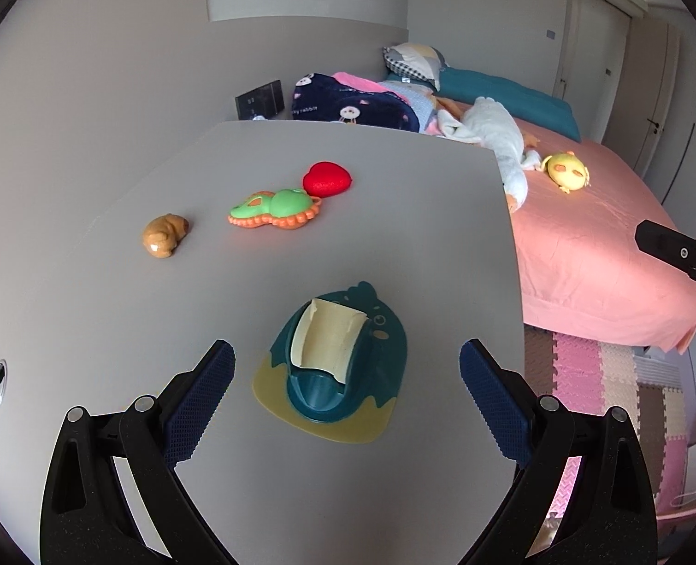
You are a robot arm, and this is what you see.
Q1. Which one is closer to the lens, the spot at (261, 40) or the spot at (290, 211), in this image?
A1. spot at (290, 211)

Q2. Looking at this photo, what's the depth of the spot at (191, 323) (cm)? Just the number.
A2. 17.8

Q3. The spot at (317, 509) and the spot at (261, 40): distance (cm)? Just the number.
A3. 75.1

